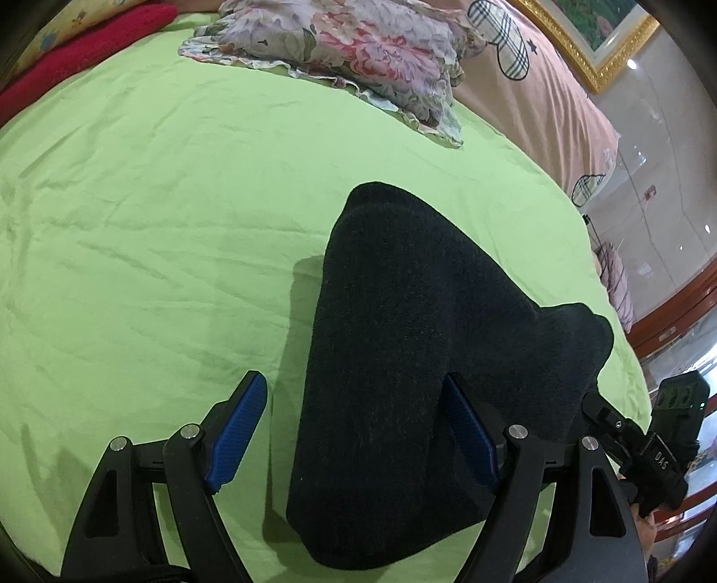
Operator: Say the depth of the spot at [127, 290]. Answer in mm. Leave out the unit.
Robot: 103
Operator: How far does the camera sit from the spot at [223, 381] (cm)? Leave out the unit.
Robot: 11.2
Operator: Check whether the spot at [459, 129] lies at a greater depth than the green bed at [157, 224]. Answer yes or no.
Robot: yes
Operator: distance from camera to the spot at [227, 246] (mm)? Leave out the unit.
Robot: 143
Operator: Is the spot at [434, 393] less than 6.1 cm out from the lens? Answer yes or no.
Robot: no
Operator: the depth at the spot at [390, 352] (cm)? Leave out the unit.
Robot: 10.4
